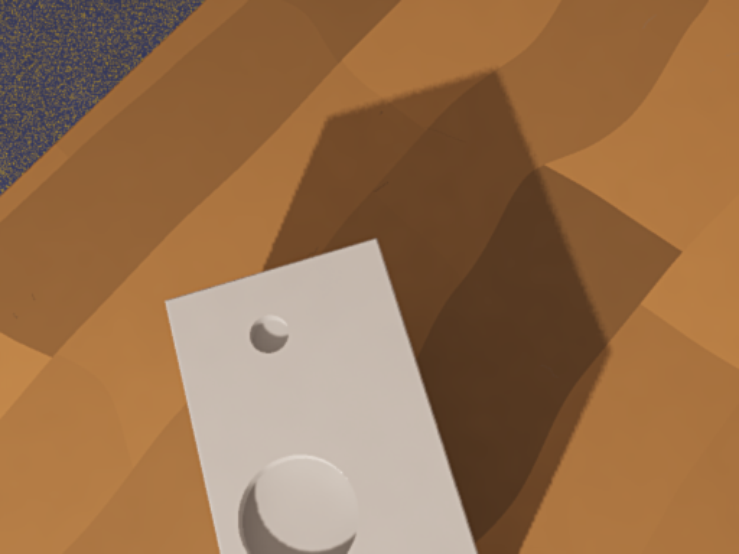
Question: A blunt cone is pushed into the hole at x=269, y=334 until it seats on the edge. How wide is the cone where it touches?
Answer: About 0.4 in

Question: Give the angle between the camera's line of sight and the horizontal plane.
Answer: About 70 degrees

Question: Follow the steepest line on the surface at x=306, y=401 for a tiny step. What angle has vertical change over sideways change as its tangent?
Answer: About 0 degrees

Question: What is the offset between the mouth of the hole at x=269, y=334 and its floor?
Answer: About 0.2 in

